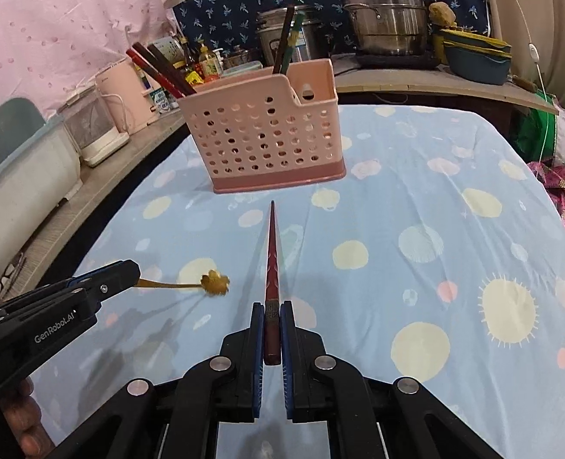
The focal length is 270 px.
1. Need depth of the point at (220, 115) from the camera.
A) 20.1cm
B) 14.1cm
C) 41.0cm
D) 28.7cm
D) 28.7cm
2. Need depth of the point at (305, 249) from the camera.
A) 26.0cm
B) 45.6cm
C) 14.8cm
A) 26.0cm
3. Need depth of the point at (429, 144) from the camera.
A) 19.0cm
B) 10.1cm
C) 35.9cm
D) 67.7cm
C) 35.9cm
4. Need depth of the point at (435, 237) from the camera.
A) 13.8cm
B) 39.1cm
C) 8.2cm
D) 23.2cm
D) 23.2cm
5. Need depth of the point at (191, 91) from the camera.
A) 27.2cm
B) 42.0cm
A) 27.2cm
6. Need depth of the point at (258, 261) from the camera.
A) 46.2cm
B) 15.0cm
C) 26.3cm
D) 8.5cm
C) 26.3cm
